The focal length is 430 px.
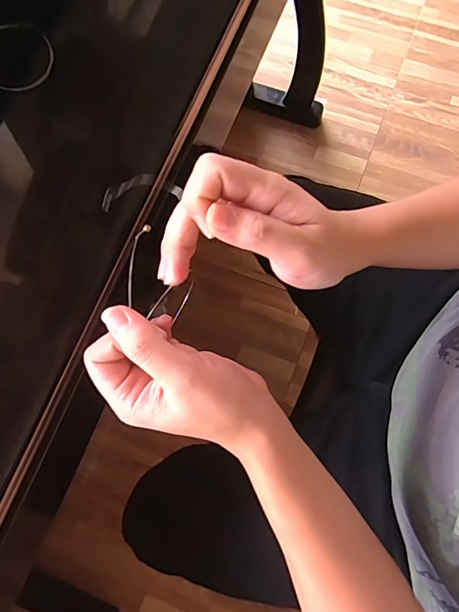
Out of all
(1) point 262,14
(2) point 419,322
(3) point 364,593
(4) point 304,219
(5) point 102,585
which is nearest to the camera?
(4) point 304,219

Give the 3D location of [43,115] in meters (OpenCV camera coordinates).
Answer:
(-0.513, -0.536, 1.227)

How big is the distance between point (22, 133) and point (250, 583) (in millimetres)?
1237

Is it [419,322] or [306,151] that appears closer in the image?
[419,322]

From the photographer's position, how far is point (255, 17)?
4.289 ft

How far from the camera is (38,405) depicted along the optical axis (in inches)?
73.21

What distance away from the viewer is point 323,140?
1176 millimetres

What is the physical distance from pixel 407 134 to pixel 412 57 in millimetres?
244

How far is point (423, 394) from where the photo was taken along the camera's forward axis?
0.384 metres

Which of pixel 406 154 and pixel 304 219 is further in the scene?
pixel 406 154

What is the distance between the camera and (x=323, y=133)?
1.177m

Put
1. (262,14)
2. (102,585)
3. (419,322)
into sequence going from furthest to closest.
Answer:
(262,14)
(102,585)
(419,322)

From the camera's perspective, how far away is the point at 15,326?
1.706 meters

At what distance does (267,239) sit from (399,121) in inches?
45.93

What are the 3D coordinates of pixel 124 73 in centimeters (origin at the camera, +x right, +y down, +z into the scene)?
(-29.6, -67.5, 124.3)

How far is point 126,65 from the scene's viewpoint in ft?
4.000

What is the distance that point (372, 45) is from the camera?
1205mm

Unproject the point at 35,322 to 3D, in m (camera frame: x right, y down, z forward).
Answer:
(-0.740, 0.054, 1.736)

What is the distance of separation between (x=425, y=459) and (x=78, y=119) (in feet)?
4.292

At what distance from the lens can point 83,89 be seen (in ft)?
4.033

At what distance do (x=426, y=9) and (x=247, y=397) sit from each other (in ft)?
4.763

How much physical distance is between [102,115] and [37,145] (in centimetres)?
20.7
